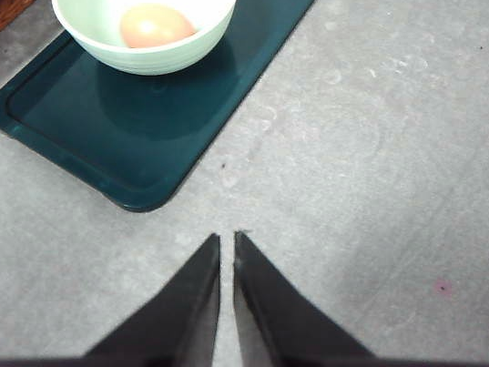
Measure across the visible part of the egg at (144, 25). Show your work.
Real span ~ 5.3 cm
Opposite edges: (120, 27), (189, 22)
Span in pixels = sqrt((189 - 120)**2 + (27 - 22)**2) = 69 px
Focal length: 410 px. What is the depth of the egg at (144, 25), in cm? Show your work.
Depth = focal length * real span / span in pixels = 410 * 5.3 / 69 = 31.5 cm
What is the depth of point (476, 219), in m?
0.272
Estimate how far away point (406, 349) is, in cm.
23.7
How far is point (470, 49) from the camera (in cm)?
34.1
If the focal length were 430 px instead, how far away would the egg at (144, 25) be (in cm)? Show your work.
Depth = focal length * real span / span in pixels = 430 * 5.3 / 69 = 33.0 cm
